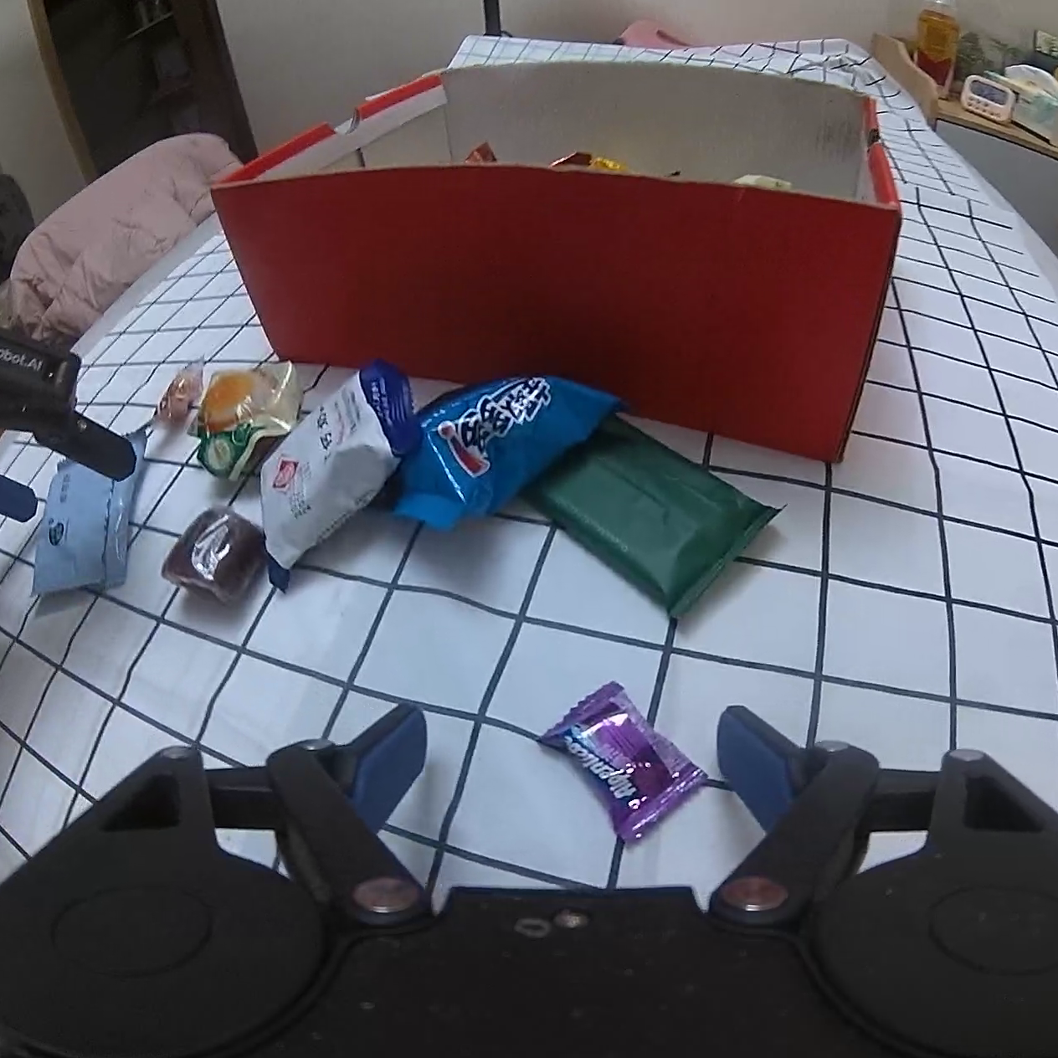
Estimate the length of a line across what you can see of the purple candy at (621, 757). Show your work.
Real size ≈ 4.0 cm
Endpoints: (577, 703), (669, 814)
Size in the image = √((669 − 577)² + (814 − 703)²) = 144 px
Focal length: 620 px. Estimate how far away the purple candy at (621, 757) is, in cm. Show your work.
Depth = focal length × real size ÷ size in the image = 620 × 4.0 ÷ 144 = 17.2 cm
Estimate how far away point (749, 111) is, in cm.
28.4
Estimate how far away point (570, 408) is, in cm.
20.8
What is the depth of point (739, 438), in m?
0.235
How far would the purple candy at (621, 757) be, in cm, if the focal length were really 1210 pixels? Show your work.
Depth = focal length × real size ÷ size in the image = 1210 × 4.0 ÷ 144 = 33.6 cm
